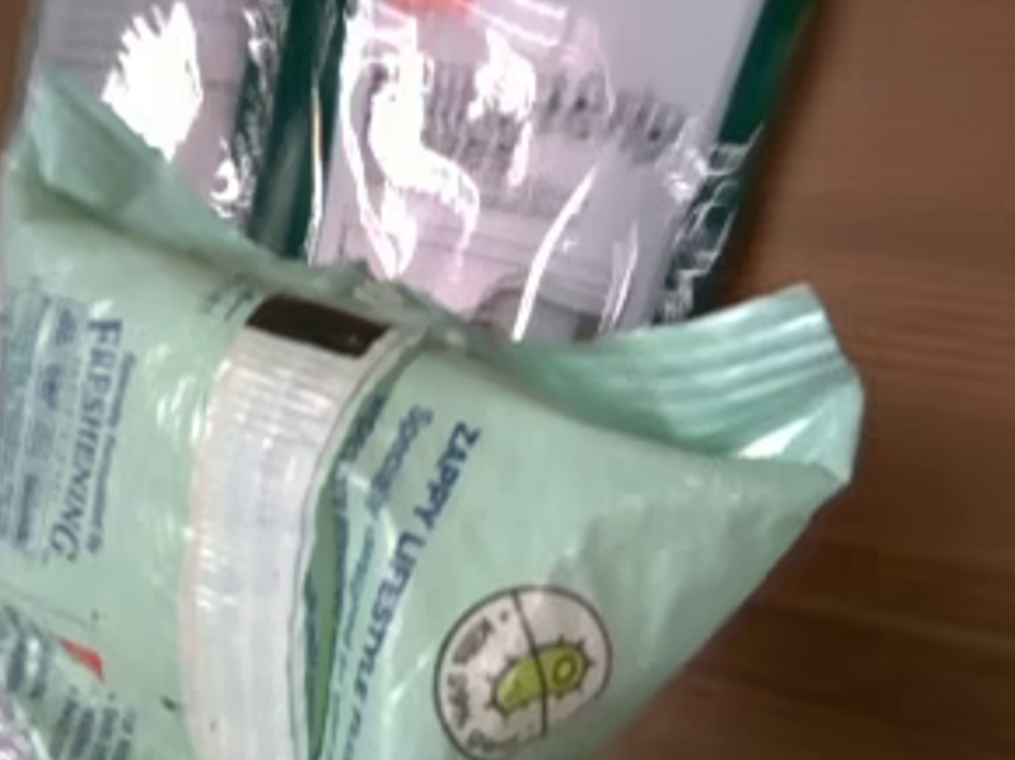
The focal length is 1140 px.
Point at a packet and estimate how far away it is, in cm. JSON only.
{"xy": [572, 15], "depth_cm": 16.1}
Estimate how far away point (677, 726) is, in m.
0.179
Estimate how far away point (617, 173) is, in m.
0.161
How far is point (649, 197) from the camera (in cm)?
16.0
